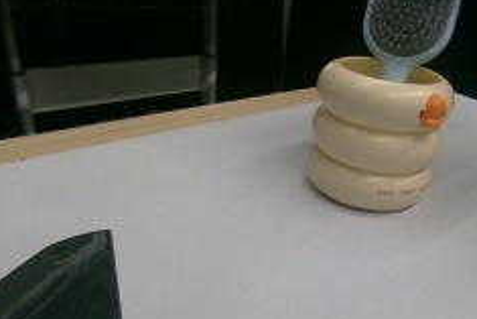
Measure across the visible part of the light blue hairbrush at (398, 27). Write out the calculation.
Real span ≈ 6.5 cm
Edges: (364, 27), (453, 27)
Span in the image = 453 - 364 = 89 px
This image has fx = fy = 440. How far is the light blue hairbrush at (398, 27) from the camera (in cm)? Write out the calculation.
Depth = focal length * real span / span in the image = 440 * 6.5 / 89 = 32.1 cm
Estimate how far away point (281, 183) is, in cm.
37.3
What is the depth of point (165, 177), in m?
0.357
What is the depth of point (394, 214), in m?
0.353
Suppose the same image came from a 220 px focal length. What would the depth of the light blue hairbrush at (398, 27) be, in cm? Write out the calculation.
Depth = focal length * real span / span in the image = 220 * 6.5 / 89 = 16.1 cm
